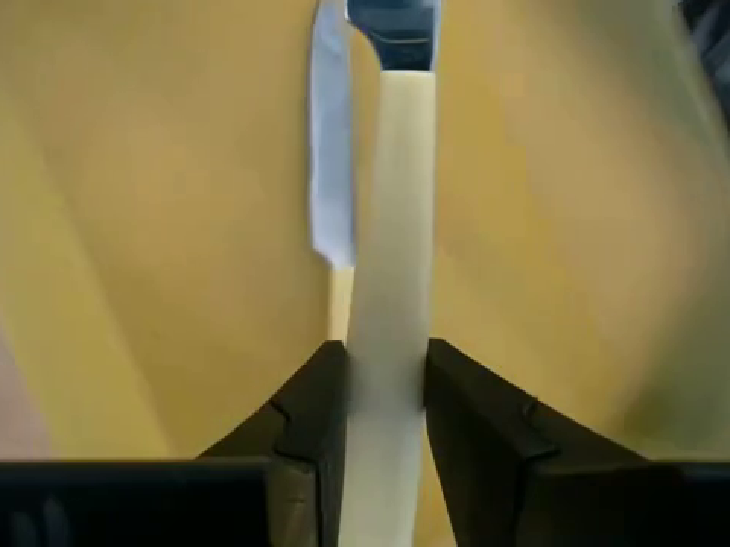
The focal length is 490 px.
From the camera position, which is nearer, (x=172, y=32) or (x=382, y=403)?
(x=382, y=403)

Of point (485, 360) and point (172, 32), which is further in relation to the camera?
point (485, 360)

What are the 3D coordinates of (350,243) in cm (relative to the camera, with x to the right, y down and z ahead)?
(-0.6, -1.1, 18.1)

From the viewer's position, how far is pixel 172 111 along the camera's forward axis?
0.542ft

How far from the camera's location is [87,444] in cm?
14.6

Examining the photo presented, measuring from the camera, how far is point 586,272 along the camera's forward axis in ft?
0.687

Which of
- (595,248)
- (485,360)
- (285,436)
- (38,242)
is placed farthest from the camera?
(595,248)

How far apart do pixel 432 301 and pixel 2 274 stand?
0.144 meters

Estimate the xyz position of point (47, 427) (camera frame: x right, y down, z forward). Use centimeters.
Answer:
(-9.7, 4.7, 14.3)

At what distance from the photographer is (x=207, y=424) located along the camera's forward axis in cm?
15.9

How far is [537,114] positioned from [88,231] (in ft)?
0.582

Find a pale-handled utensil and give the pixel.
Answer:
[388,304]

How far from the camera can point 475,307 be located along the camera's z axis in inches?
7.62

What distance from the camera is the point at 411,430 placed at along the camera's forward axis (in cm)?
10.1

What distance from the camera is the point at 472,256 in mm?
195

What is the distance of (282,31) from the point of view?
18.1 cm

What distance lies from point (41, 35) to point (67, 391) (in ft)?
0.377

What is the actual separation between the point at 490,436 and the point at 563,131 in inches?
7.04
